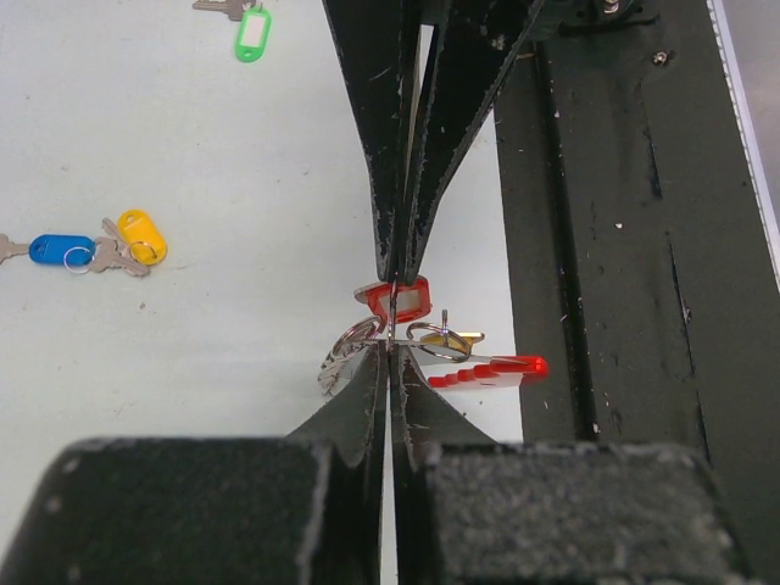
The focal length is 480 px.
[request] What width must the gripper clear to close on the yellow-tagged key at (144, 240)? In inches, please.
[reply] 0.8
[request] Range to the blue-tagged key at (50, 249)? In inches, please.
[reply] 13.0
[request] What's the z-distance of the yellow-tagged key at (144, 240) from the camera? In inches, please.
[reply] 12.8
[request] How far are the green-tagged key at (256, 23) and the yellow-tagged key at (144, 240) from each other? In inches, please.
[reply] 7.6
